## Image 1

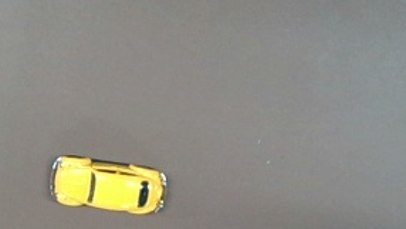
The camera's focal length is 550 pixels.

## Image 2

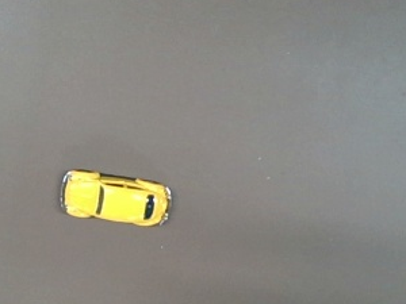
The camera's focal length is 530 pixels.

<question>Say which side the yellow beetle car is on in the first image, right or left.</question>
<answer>Left</answer>
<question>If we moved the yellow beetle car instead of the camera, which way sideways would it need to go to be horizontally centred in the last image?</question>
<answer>Right</answer>
